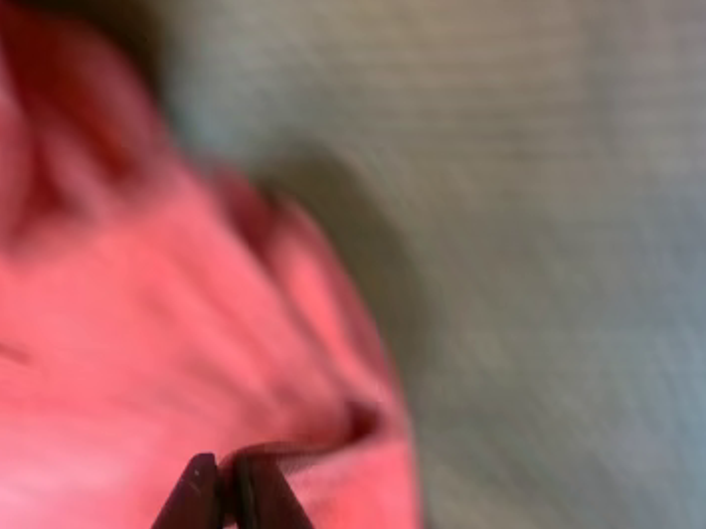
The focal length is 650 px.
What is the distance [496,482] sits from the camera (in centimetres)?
12.5

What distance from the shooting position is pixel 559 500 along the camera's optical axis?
0.12 metres

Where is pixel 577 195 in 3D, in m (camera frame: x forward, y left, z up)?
(0.109, -0.035, 0.011)

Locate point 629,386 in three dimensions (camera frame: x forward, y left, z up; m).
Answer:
(0.117, -0.045, -0.020)

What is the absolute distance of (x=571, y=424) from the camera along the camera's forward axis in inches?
4.72

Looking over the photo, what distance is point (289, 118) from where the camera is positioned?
11.1 centimetres

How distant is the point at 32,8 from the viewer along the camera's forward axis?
0.11 m

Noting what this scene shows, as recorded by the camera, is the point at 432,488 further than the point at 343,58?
Yes

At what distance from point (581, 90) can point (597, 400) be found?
0.170ft

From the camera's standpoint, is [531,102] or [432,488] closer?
[531,102]

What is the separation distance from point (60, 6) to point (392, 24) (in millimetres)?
61

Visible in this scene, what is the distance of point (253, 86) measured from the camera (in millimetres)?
110

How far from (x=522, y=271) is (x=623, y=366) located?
2.3 centimetres

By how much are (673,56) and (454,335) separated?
5.4cm

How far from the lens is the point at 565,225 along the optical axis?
0.11 metres

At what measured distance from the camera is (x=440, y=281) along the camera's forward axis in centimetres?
11.6

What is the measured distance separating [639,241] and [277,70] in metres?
0.06

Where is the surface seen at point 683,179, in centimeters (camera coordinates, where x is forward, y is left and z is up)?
(10.6, -4.9, 1.3)

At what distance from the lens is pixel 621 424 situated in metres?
0.12
